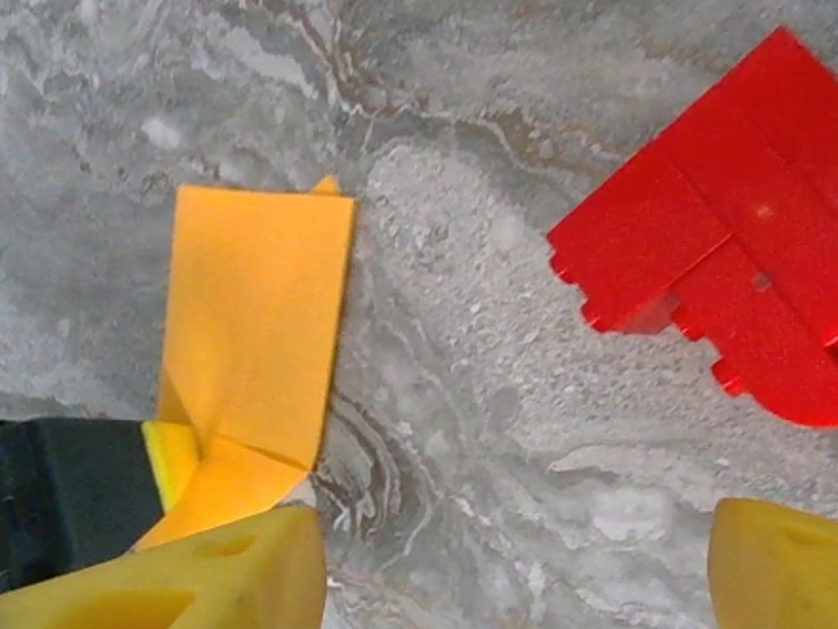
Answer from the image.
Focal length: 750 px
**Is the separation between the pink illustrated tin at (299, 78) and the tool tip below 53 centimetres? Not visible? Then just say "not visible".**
not visible

